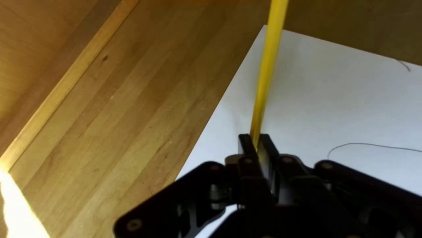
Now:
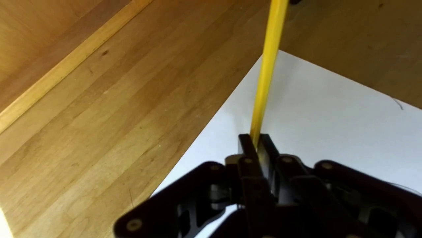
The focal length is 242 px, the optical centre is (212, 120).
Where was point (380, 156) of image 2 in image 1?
[390, 123]
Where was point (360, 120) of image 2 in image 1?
[366, 89]
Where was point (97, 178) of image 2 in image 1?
[117, 180]
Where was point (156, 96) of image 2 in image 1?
[160, 93]
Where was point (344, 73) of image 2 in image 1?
[345, 42]
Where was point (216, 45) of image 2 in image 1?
[210, 33]
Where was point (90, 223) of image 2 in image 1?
hidden
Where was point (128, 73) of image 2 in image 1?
[129, 75]
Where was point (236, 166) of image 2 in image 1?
on the gripper
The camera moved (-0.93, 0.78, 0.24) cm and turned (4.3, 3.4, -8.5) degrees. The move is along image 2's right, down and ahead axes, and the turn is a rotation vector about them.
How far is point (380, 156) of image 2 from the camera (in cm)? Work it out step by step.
Same point in image 1: (390, 123)
Lens distortion: small
Corrected for the turn = (390, 123) rotated by (-4.3, -3.4, 8.5) degrees = (366, 165)
Parallax in x = 366 - 380 = -14 px
Pixels from centre = 366 - 212 = 154 px
Depth = (focal length × move right - pixels from centre × move ahead) / parallax = (242 × (-0.93) - 154 × 0.24) / (-14) = (-225.06 - 36.96) / (-14) = -262.02 / (-14) = 18.7 cm
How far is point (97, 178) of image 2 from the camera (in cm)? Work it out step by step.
Same point in image 1: (117, 180)
Lens distortion: small
Corrected for the turn = (117, 180) rotated by (-4.3, -3.4, 8.5) degrees = (88, 185)
Parallax in x = 88 - 97 = -9 px, too small to triangulate
Estimated depth ≈ 23.7 cm
